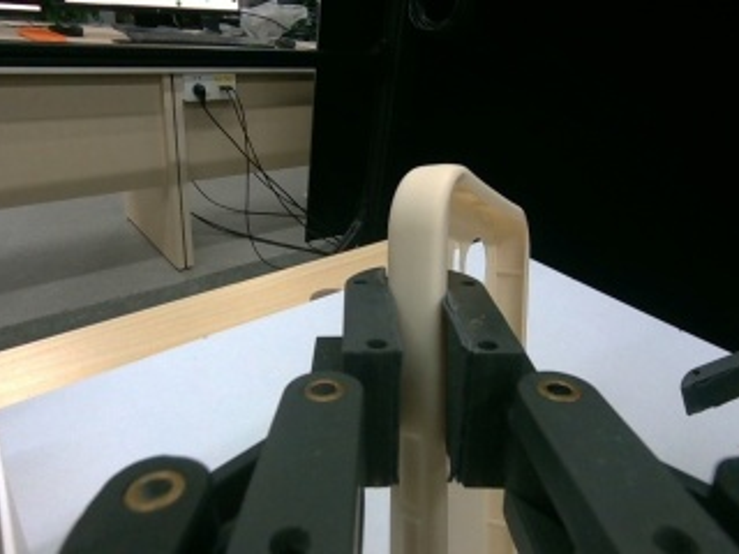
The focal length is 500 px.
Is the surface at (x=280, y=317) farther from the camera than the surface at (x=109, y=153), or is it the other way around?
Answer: surface at (x=109, y=153)
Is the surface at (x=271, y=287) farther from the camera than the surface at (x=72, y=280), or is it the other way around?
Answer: surface at (x=72, y=280)
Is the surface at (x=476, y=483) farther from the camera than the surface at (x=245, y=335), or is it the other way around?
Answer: surface at (x=245, y=335)
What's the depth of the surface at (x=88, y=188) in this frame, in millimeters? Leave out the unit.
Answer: 1490
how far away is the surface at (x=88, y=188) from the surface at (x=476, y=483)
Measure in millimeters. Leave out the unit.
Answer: 1675
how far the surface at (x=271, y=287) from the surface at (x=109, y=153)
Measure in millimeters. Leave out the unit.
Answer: 1198
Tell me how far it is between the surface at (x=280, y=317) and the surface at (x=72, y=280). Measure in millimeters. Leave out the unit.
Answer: 1519
